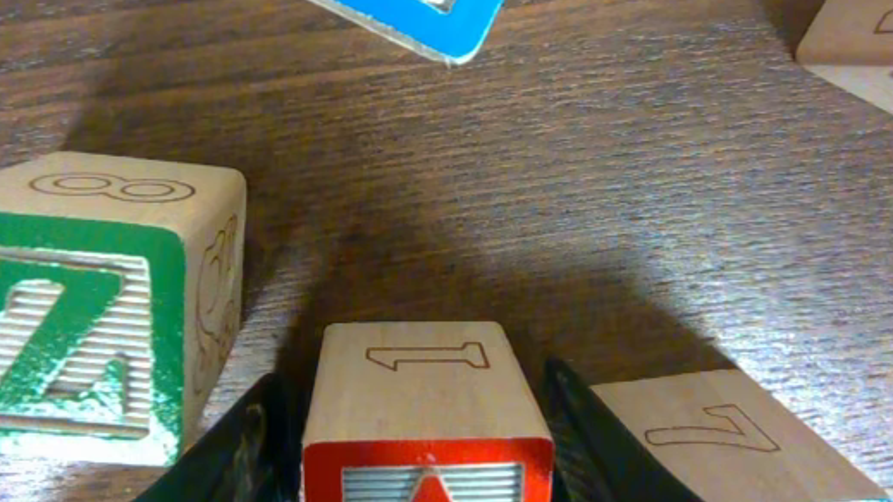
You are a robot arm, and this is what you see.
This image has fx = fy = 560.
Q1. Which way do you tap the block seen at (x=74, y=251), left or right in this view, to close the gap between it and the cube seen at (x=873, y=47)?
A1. right

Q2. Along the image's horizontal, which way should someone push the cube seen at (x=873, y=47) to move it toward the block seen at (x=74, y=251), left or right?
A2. left

